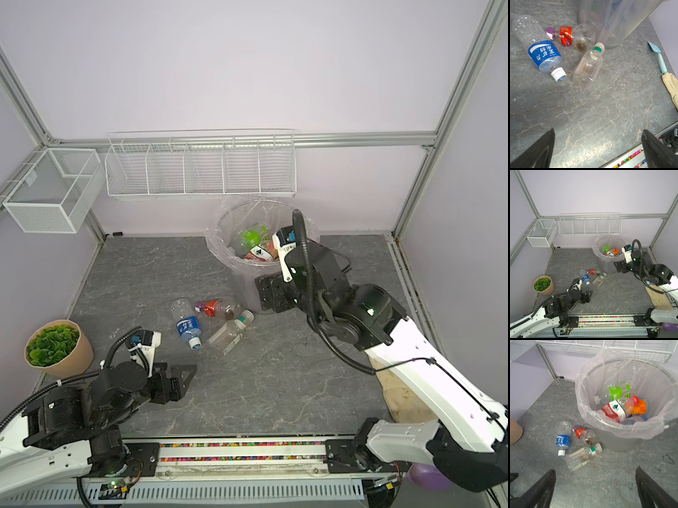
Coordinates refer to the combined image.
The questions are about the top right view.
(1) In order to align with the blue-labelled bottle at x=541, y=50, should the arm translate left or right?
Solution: left
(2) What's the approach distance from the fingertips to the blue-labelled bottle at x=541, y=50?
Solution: around 16.3 centimeters
